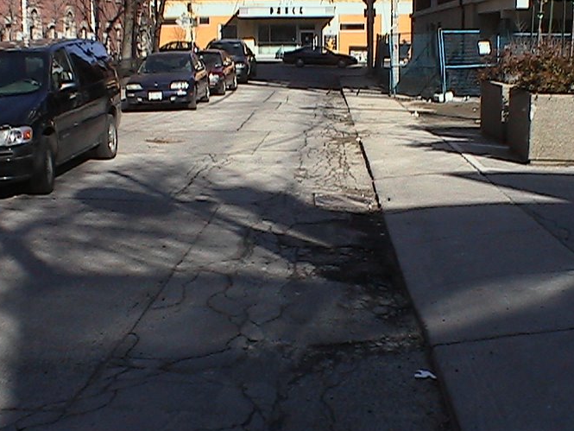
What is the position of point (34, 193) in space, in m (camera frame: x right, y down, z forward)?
(-2.96, -0.25, 12.21)

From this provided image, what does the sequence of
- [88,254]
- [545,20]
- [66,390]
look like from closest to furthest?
[66,390], [88,254], [545,20]

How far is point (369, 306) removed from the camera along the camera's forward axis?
763cm

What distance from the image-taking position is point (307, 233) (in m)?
10.2

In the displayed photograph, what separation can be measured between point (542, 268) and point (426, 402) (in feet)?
8.52

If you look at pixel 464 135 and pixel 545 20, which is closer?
pixel 464 135

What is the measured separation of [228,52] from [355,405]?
3723 centimetres

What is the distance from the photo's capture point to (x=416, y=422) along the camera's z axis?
5404 millimetres

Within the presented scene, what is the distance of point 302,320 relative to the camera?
725 centimetres

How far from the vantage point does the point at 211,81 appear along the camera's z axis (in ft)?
105

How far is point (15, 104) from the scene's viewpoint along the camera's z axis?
39.8 ft

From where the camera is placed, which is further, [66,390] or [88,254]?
[88,254]

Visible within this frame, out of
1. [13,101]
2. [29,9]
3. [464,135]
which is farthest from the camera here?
[29,9]

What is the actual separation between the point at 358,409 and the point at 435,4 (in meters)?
38.2

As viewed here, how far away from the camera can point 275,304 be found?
7.64 metres

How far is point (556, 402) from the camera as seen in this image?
5.28m

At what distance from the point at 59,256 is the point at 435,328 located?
12.7ft

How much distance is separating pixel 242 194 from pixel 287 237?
101 inches

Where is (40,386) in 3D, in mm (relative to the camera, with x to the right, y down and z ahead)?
(-1415, 980, 5974)

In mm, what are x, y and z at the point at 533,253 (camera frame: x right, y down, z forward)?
(2011, 309, 8388)

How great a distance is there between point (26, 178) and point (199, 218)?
87.4 inches

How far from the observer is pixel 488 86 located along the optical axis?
58.1 ft
